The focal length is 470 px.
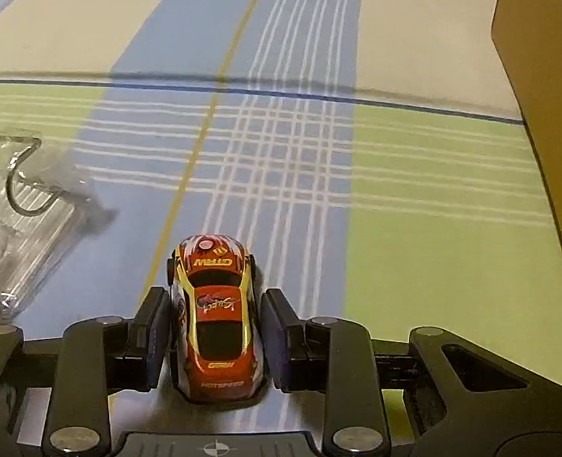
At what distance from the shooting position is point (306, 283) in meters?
0.190

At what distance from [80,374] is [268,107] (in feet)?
0.658

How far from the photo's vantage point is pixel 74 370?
0.075 meters

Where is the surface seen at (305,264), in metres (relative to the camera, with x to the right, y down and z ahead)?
(0.010, 0.015, 0.195)

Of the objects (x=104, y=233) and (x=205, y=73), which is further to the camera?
(x=205, y=73)

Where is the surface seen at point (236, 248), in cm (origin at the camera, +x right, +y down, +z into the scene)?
(-1.3, 0.6, 14.8)

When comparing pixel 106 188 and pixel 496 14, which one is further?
pixel 496 14

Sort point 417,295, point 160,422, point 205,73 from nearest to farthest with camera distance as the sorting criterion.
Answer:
point 160,422 → point 417,295 → point 205,73

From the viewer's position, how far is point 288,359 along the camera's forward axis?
100mm

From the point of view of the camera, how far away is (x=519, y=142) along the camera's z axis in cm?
23.9

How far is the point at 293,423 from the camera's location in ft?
0.503

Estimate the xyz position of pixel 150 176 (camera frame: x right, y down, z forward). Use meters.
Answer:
(-0.062, -0.024, 0.222)

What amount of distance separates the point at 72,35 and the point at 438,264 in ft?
0.915

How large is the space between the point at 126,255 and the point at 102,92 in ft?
0.384

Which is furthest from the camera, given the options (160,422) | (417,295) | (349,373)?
(417,295)

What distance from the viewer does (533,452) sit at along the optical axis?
55 millimetres

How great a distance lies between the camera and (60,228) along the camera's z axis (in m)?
0.202

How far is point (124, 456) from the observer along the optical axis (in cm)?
5.6

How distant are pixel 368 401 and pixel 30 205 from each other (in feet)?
0.631

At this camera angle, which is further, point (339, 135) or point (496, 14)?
point (496, 14)

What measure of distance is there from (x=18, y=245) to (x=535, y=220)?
0.785 feet

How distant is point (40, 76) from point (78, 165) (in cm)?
9.5

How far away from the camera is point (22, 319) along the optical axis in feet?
0.571
